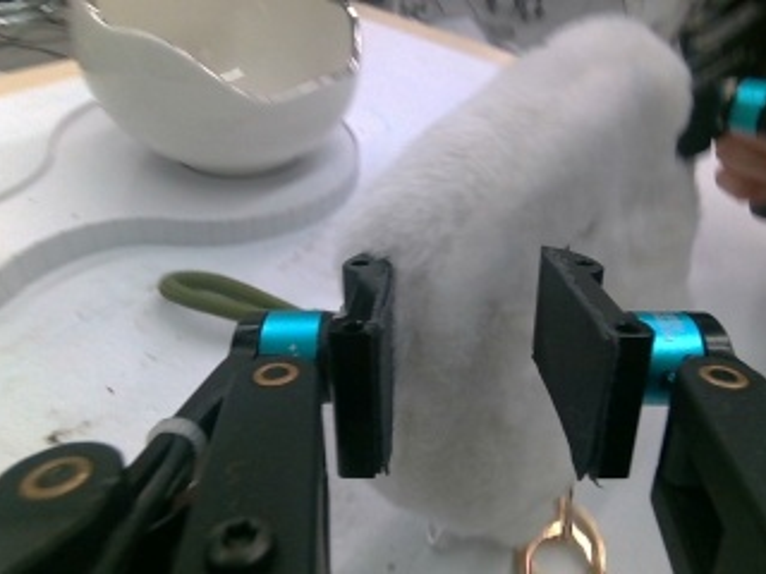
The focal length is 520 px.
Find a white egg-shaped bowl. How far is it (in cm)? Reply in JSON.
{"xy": [219, 56], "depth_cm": 30.6}
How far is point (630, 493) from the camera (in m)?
0.19
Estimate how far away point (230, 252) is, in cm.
25.5
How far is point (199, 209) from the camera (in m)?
0.25
